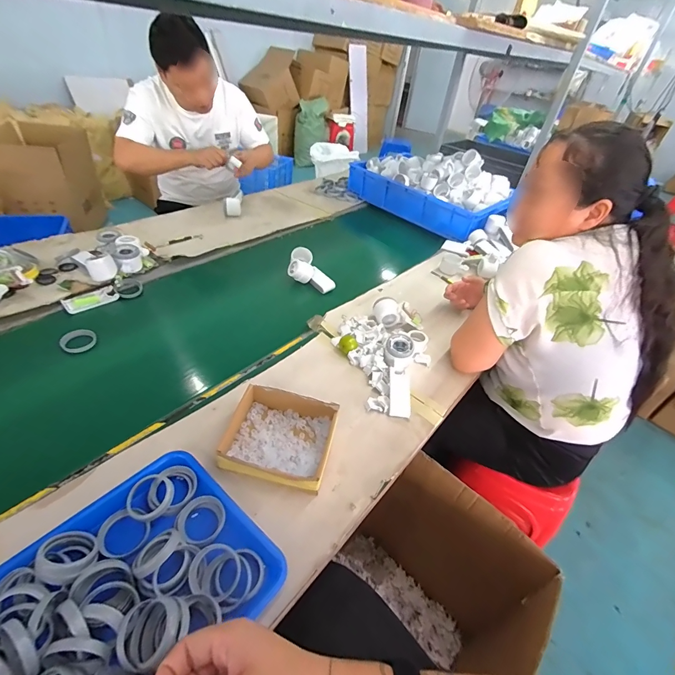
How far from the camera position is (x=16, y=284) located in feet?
2.67

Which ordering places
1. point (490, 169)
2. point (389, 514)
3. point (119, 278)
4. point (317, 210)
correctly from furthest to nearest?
point (490, 169)
point (317, 210)
point (389, 514)
point (119, 278)

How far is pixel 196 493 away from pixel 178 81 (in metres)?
1.51

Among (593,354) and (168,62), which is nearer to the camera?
(593,354)

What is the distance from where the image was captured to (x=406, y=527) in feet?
3.97

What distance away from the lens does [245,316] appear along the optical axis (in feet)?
3.68

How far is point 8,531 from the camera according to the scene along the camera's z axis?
46.9 centimetres

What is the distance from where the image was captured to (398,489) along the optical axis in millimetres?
1252

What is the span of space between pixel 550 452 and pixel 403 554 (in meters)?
0.68

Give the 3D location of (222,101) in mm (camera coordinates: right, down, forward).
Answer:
(-478, -978, 1477)

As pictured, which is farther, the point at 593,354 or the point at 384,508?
the point at 384,508

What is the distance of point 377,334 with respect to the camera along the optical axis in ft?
2.69

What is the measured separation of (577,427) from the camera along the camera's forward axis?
0.74m

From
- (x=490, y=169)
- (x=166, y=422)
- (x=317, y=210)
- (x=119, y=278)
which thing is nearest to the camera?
(x=166, y=422)

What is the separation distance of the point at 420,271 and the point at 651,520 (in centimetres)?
149.2

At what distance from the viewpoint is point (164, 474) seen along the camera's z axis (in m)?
0.52

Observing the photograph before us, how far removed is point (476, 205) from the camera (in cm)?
138.7

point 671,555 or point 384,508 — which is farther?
point 671,555

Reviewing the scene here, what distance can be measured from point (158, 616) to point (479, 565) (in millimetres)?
1025

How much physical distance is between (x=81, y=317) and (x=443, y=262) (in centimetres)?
100.7

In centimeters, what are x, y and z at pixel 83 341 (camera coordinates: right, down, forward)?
(-53.0, 0.9, 74.2)

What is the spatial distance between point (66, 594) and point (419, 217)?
1.43 meters

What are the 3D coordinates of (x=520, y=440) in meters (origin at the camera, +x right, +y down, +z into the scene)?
(0.426, 0.240, 0.829)
